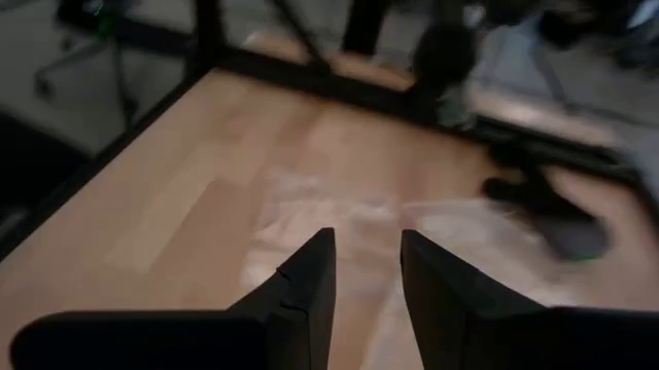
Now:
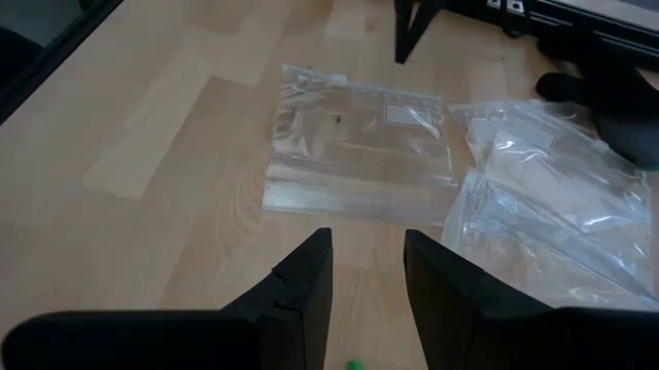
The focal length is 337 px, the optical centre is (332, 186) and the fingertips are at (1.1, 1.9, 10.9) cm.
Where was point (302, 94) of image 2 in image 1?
[282, 193]
